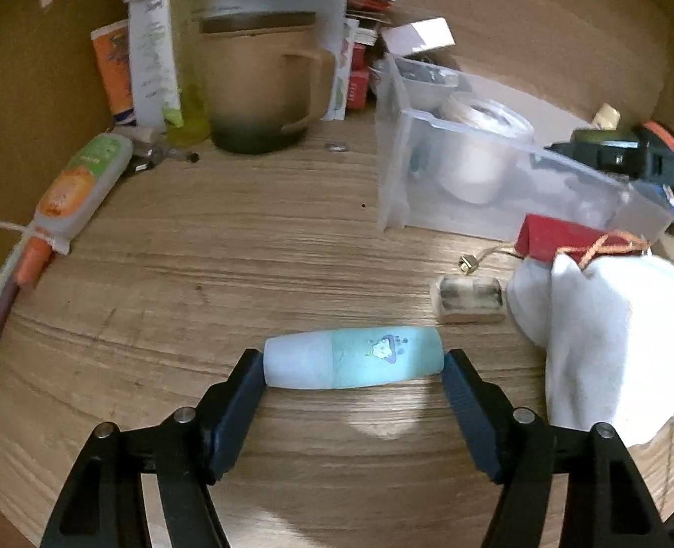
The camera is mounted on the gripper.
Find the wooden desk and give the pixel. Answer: (206, 253)
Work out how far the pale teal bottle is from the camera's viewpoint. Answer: 0.108 metres
